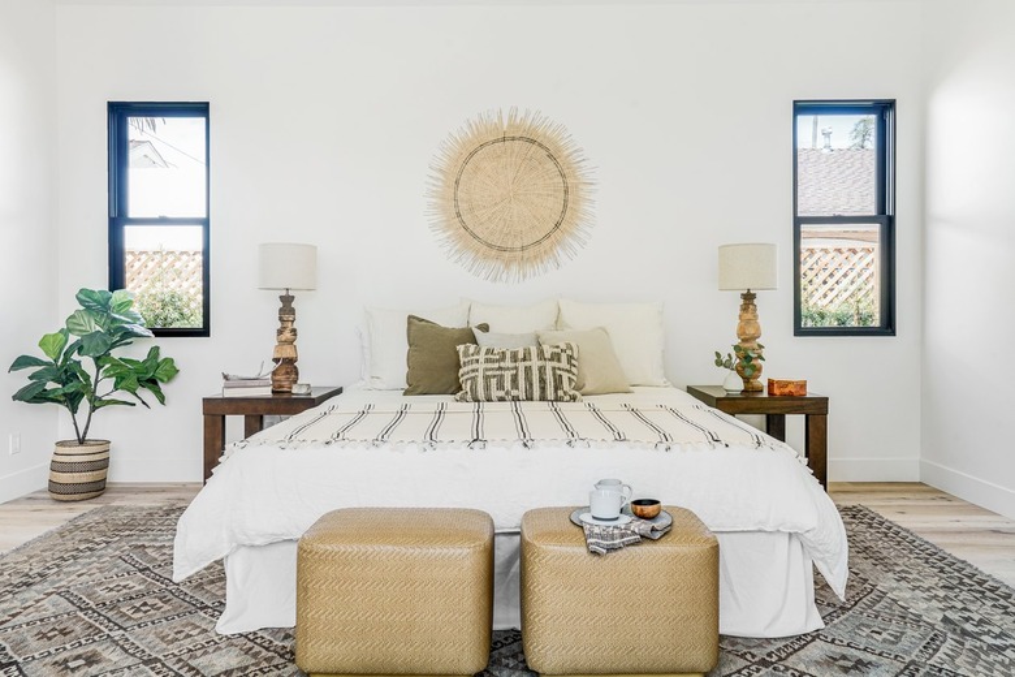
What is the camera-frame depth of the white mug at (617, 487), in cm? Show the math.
Edges: (599, 479), (631, 501)
Real size across the view: about 10.6 cm
Size in pixels = sqrt((631 - 599)^2 + (501 - 479)^2) = 39 px
Focal length: about 670 px
Distance from the camera = focal length * real size / size in pixels = 670 * 10.6 / 39 = 182.1 cm
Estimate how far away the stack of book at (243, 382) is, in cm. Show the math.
Edges: (222, 379), (271, 379)
Real size across the view: about 26.7 cm
Size in pixels = 271 - 222 = 49 px
Distance from the camera = focal length * real size / size in pixels = 670 * 26.7 / 49 = 365.1 cm
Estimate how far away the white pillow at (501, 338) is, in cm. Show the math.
Edges: (473, 334), (537, 340)
Real size across the view: about 33.2 cm
Size in pixels = sqrt((537 - 473)^2 + (340 - 334)^2) = 64 px
Distance from the camera = focal length * real size / size in pixels = 670 * 33.2 / 64 = 347.6 cm
